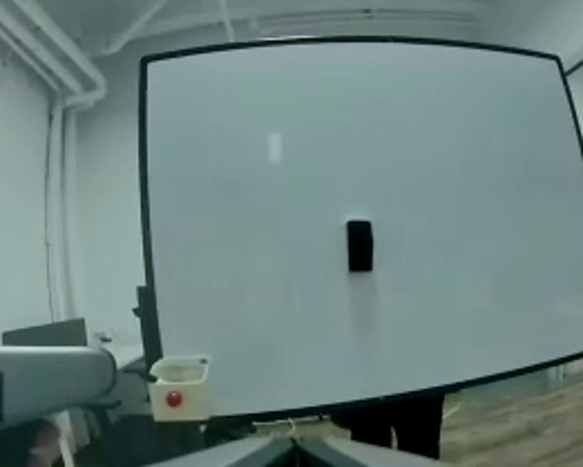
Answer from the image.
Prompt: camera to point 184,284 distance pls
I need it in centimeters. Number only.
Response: 70.4

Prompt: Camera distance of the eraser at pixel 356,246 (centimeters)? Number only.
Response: 69.7

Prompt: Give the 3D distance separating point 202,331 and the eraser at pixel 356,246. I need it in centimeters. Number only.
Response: 37.6

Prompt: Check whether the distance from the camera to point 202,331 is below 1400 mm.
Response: Yes.

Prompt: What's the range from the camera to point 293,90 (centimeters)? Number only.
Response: 77.3

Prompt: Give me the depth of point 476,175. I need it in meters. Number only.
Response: 0.760

